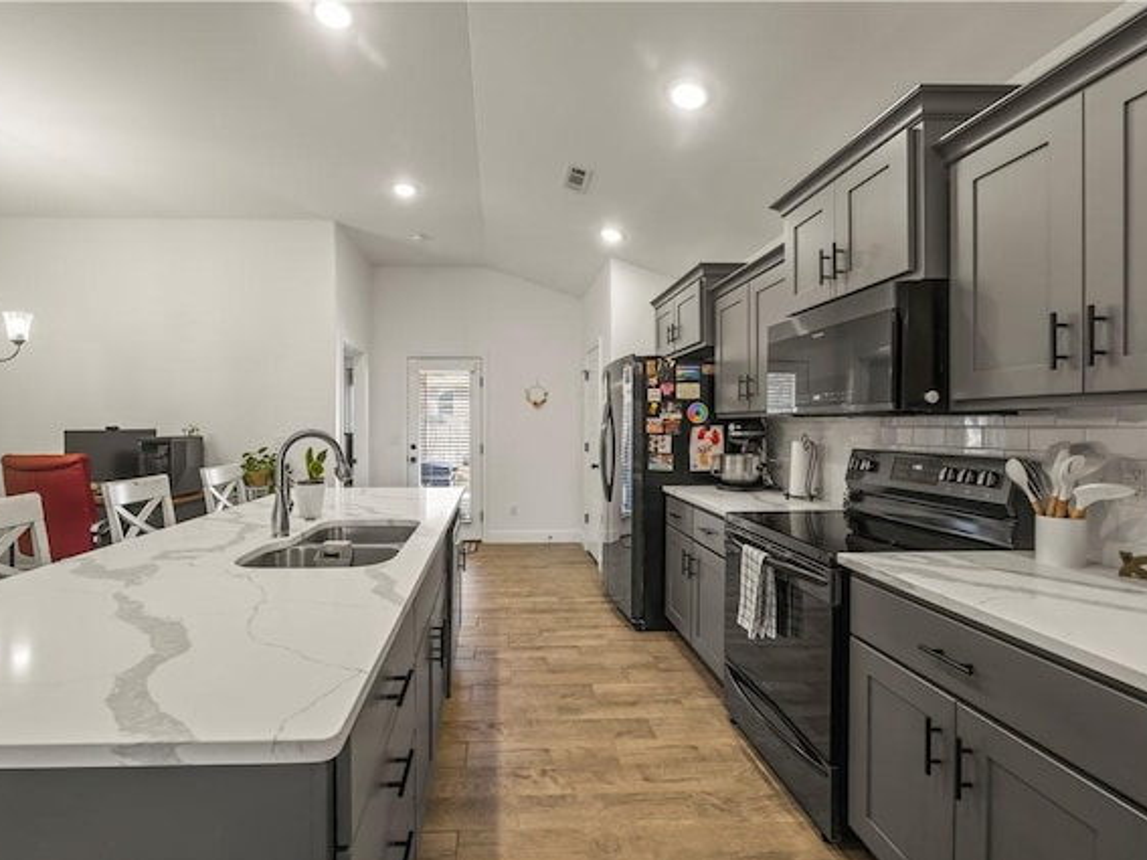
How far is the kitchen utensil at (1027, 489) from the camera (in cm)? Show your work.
Edge pixels: (1007, 459), (1045, 511)
Physical size: about 18.0 cm
Size in pixels = sqrt((1045 - 1007)^2 + (511 - 459)^2) = 64 px
Focal length: about 600 px
Depth = focal length * physical size / size in pixels = 600 * 18.0 / 64 = 168.8 cm
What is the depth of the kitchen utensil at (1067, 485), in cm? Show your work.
Edge pixels: (1068, 453), (1056, 518)
Physical size: about 17.2 cm
Size in pixels = sqrt((1068 - 1056)^2 + (518 - 453)^2) = 66 px
Depth = focal length * physical size / size in pixels = 600 * 17.2 / 66 = 156.4 cm
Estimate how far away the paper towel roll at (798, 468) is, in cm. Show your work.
Edge pixels: (800, 438), (797, 498)
Physical size: about 30.8 cm
Size in pixels = sqrt((800 - 797)^2 + (498 - 438)^2) = 60 px
Depth = focal length * physical size / size in pixels = 600 * 30.8 / 60 = 308.0 cm
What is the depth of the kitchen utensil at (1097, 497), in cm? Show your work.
Edge pixels: (1070, 516), (1134, 489)
Physical size: about 17.2 cm
Size in pixels = sqrt((1134 - 1070)^2 + (516 - 489)^2) = 69 px
Depth = focal length * physical size / size in pixels = 600 * 17.2 / 69 = 149.6 cm
